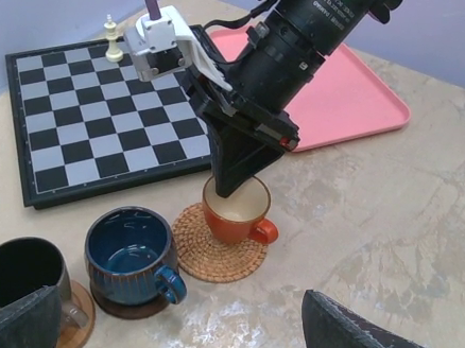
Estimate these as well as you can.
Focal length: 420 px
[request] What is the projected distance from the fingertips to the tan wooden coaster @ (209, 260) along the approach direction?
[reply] Along the tool axis, the tan wooden coaster @ (209, 260) sits beyond the tool tip by 7.4 inches.
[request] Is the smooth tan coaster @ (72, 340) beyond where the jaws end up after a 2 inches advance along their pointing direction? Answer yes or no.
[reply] yes
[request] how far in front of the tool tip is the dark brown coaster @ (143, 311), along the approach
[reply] The dark brown coaster @ (143, 311) lies ahead of the gripper tips, along the gripper axis, by 5.0 inches.
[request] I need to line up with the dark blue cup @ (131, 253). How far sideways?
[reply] To be in line with the dark blue cup @ (131, 253), the fingertips should slide 2.5 inches to the left.
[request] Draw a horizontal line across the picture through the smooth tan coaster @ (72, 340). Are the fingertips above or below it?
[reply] In the picture, the fingertips are above the smooth tan coaster @ (72, 340).
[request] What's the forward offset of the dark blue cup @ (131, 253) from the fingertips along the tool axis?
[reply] Only counting the approach direction, the dark blue cup @ (131, 253) is forward of the fingertip plane by 7.3 inches.
